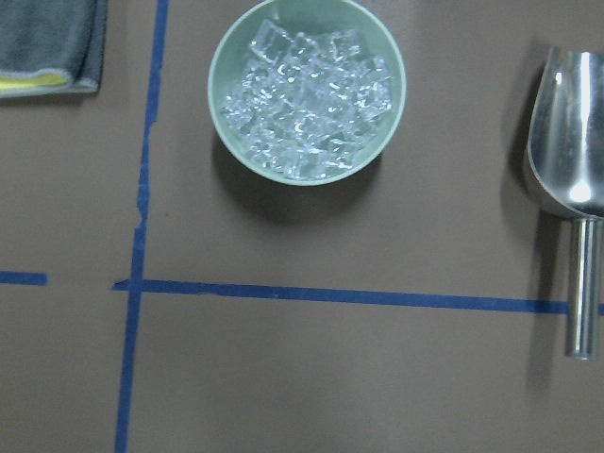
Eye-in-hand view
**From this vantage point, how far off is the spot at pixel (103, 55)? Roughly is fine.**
~359 millimeters

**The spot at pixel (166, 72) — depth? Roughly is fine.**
~358 millimeters

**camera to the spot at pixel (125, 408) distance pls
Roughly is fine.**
~342 millimeters

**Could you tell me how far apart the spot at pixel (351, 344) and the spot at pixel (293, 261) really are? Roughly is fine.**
~79 millimeters

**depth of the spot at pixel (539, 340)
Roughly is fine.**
~339 millimeters

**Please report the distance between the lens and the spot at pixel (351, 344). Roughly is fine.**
~342 millimeters

